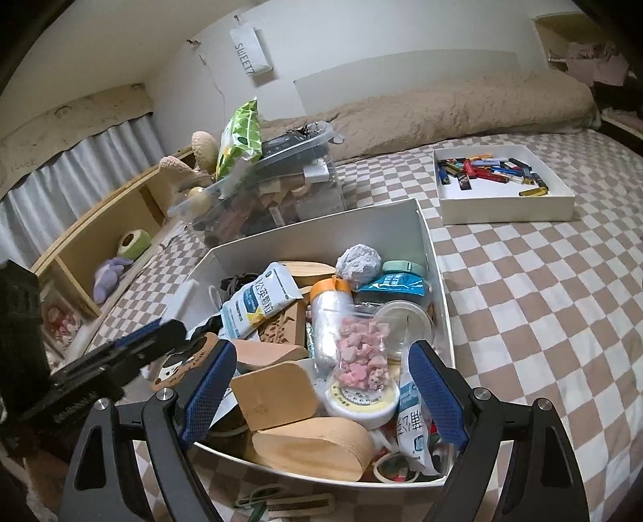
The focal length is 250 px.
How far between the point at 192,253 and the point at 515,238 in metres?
0.800

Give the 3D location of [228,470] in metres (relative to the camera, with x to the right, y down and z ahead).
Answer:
(-0.101, 0.206, 0.188)

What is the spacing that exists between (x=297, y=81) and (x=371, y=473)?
1.311m

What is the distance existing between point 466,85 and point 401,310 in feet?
3.228

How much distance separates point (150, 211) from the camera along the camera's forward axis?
1.012 meters

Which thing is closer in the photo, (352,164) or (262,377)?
(262,377)

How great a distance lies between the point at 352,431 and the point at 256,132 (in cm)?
47.4

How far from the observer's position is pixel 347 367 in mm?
159

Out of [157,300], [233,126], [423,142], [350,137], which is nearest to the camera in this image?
[233,126]

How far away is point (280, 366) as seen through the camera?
152mm

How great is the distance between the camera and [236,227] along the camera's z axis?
1.598 ft

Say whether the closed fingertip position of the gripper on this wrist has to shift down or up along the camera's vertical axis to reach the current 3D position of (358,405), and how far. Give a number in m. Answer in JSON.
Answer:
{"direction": "down", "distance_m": 0.045}

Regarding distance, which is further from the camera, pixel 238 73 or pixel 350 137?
pixel 238 73

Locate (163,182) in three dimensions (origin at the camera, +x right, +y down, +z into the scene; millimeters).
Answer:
(-778, -456, 958)

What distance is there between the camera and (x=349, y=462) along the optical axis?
0.360ft

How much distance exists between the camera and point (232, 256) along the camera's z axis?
35.9cm

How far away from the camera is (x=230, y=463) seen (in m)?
0.194

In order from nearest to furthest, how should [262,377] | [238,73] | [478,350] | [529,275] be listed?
[262,377]
[478,350]
[529,275]
[238,73]

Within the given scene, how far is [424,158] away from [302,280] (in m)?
0.583

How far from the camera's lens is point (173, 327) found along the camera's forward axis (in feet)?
0.461

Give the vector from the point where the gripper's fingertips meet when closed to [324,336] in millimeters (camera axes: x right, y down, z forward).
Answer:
(-1, 12, 65)

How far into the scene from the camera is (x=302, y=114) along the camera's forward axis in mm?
1017

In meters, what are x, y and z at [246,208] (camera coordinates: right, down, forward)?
(-0.153, -0.133, 0.462)

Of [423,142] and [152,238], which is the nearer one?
[423,142]

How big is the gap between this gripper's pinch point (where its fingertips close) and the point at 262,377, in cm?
5.6

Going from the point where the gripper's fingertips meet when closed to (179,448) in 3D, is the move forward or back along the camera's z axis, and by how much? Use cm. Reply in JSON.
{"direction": "back", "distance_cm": 8.1}

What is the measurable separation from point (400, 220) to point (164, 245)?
2.877 feet
